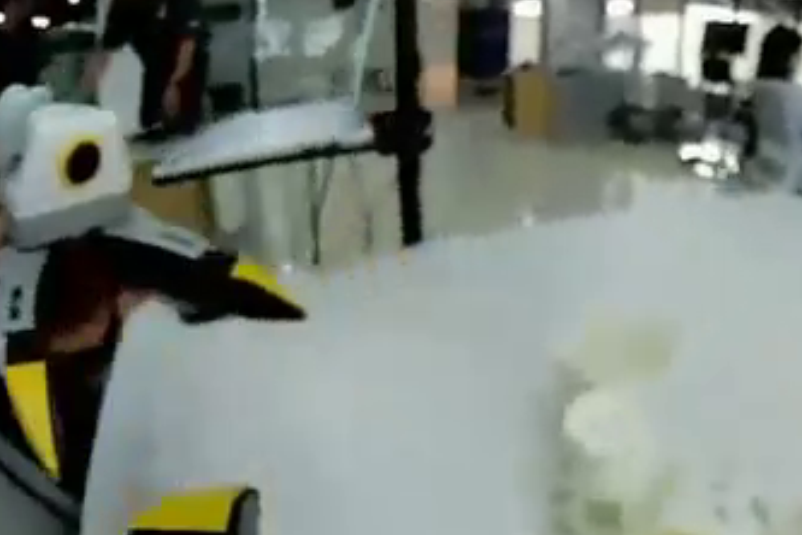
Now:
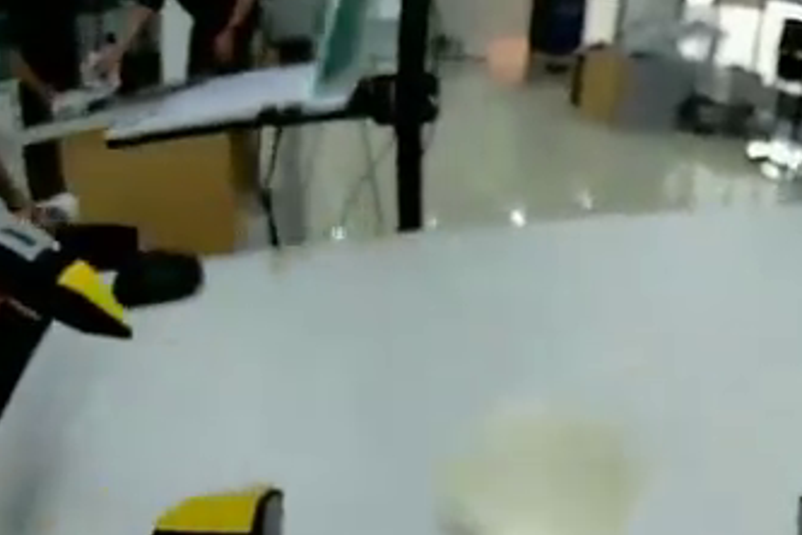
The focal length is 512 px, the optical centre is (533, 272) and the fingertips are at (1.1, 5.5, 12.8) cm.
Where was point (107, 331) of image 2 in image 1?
[285, 316]
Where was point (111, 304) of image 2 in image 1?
[287, 294]
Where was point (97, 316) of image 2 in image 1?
[275, 305]
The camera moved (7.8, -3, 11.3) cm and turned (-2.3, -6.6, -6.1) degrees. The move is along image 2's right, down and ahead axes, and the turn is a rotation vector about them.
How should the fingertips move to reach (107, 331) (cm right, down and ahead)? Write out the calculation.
Same point in image 1: (285, 316)
Lens distortion: too large to triangulate
Depth by eye: about 17.2 cm
Right of the camera: about -19.5 cm
Down from the camera: about 2.7 cm
Offset = (right, down, depth) - fingertips = (-19.5, 2.7, 17.2) - (1.1, 5.5, 12.8) = (-20.6, -2.8, 4.4) cm
Between the fingers? no
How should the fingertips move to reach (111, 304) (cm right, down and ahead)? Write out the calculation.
Same point in image 1: (287, 294)
Lens distortion: too large to triangulate
Depth by eye: about 17.2 cm
Right of the camera: about -19.0 cm
Down from the camera: about 1.5 cm
Offset = (right, down, depth) - fingertips = (-19.0, 1.5, 17.2) - (1.1, 5.5, 12.8) = (-20.1, -4.0, 4.4) cm
Between the fingers? no
